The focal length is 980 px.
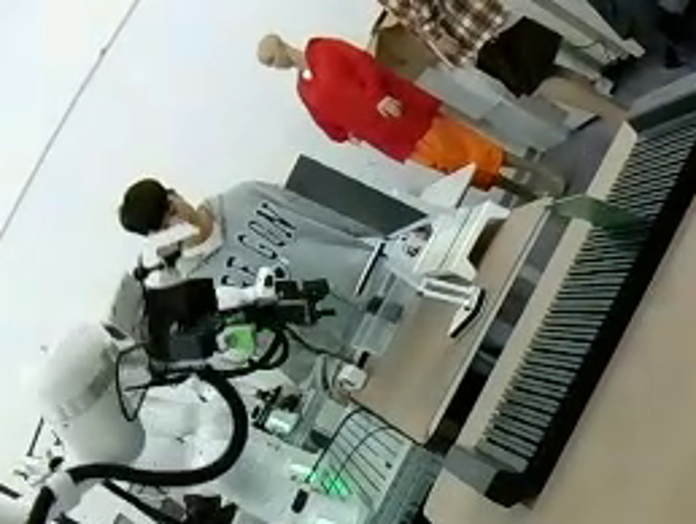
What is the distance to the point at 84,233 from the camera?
204.03 inches

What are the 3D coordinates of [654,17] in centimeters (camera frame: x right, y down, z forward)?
(123.0, -104.4, 382.7)

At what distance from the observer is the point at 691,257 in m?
0.843

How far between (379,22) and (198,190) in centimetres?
130.6

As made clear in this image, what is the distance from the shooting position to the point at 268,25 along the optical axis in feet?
17.078

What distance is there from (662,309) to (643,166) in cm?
22.6

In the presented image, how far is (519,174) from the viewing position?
5002mm

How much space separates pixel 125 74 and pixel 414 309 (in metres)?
3.013

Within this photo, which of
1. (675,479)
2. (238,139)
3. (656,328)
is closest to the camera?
(675,479)

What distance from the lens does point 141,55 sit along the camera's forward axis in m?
5.127

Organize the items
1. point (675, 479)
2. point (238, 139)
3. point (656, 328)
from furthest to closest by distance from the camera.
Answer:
point (238, 139) → point (656, 328) → point (675, 479)

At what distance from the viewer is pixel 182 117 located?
518.8 cm

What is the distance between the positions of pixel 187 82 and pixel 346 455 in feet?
10.167

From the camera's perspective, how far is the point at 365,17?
5263 mm

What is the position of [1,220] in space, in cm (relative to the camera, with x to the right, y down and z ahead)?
(-188.3, -27.2, 509.2)

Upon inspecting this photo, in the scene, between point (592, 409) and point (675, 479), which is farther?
point (592, 409)

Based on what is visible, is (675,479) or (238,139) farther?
(238,139)

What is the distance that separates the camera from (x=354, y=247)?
10.198 ft

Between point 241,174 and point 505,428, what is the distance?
14.478 feet

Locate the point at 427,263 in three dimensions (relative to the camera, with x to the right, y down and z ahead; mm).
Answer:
(216, 2, 2664)

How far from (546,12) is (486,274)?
260.0cm

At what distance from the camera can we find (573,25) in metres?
4.443
